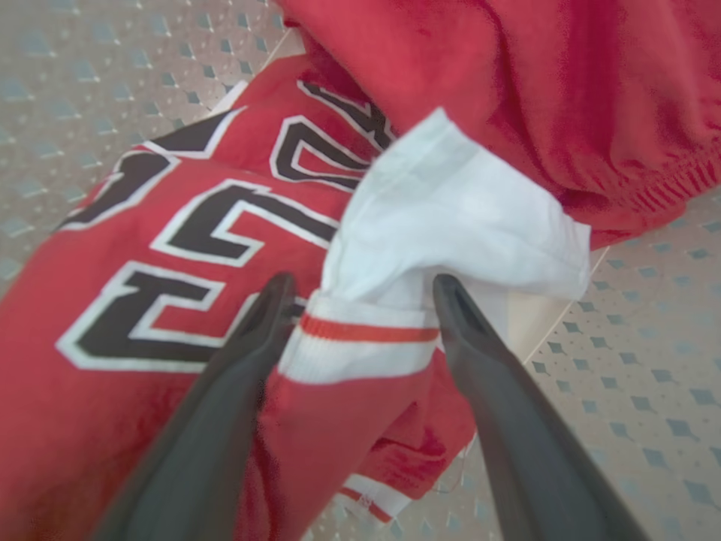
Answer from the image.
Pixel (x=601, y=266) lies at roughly 163 millimetres from the camera.
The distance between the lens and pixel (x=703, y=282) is 120 millimetres.
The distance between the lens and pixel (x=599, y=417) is 131 millimetres.
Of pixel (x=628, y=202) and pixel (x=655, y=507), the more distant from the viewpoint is pixel (x=628, y=202).
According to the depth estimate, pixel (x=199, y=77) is 147 millimetres from the camera.
